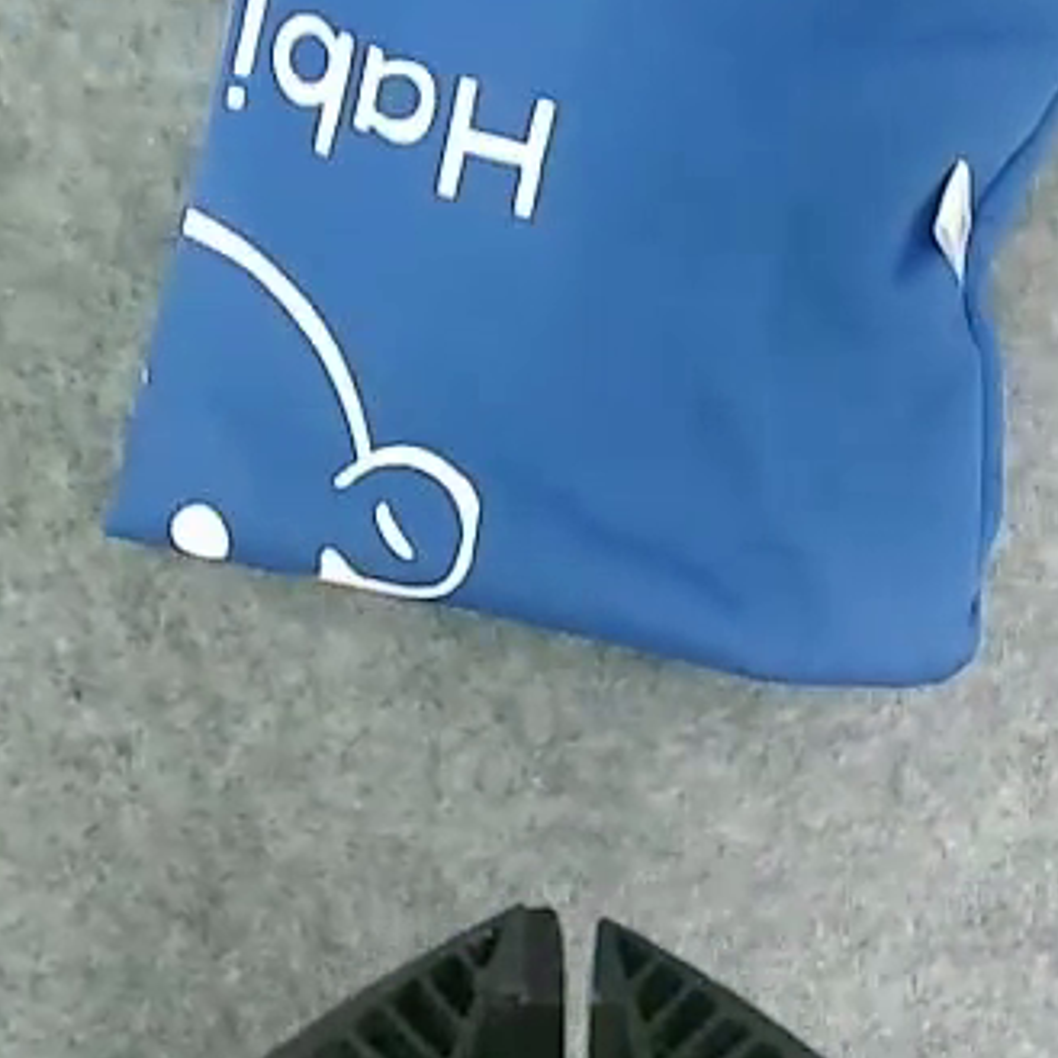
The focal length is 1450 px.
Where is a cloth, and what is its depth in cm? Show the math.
Location: (574, 316)
Edges: (203, 153), (989, 322)
Apparent size = sqrt((989 - 203)^2 + (322 - 153)^2) = 804 px
Physical size: about 13.7 cm
Depth = focal length * physical size / apparent size = 1450 * 13.7 / 804 = 24.7 cm
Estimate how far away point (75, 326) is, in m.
0.252
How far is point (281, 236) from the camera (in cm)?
24.3
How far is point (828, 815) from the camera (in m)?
0.290
